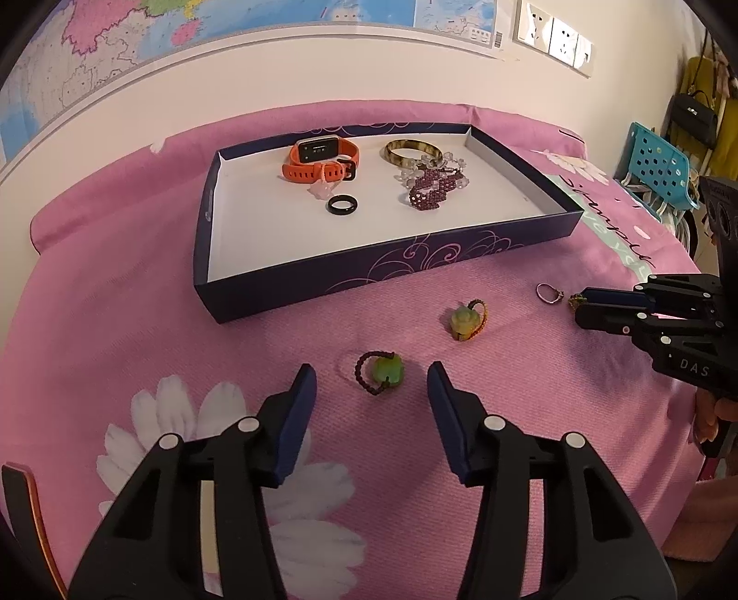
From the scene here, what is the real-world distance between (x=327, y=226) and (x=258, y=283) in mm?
80

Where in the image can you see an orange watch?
(321, 159)

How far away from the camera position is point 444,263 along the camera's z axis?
0.574ft

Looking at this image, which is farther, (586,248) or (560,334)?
(586,248)

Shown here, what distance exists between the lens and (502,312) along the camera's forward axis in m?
0.16

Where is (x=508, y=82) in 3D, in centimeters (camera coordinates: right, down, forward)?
(22.5, -35.5, 32.6)

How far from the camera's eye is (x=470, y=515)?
88mm

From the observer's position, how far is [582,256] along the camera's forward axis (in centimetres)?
19.9

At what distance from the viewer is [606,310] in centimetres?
13.2

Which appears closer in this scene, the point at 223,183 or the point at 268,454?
the point at 268,454

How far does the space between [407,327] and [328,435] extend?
68 mm

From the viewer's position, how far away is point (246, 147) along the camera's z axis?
22.9 centimetres

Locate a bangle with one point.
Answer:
(413, 153)

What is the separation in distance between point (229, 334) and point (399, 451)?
10.3cm

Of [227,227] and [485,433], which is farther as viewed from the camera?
[227,227]

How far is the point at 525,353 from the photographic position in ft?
0.46

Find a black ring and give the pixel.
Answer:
[342,206]

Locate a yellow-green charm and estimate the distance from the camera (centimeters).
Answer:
(466, 320), 14.2 centimeters

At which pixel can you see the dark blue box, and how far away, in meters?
[369, 273], 0.155 meters

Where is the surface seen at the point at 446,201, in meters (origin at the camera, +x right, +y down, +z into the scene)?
(0.063, -0.081, 0.223)

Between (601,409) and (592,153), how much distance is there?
73.0 centimetres

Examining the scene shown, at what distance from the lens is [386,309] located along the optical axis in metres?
0.15
